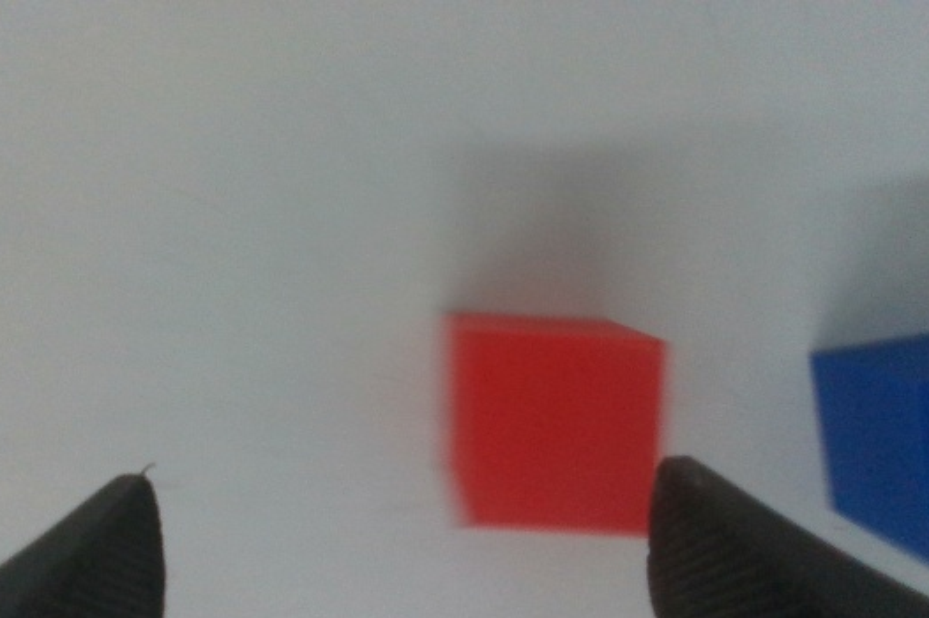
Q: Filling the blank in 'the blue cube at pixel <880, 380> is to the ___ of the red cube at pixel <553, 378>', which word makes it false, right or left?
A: left
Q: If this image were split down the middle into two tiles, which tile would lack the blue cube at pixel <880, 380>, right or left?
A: left
